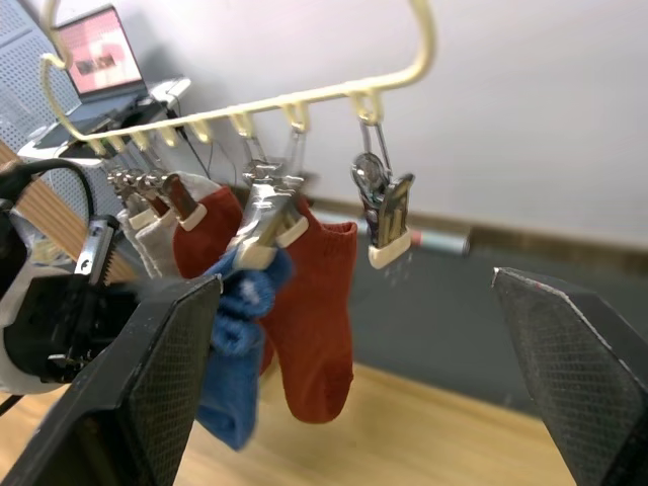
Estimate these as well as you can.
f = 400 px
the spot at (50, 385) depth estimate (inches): 8.1
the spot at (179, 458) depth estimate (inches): 3.0
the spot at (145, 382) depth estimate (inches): 2.5
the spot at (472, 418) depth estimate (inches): 12.3
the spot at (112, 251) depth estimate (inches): 8.7
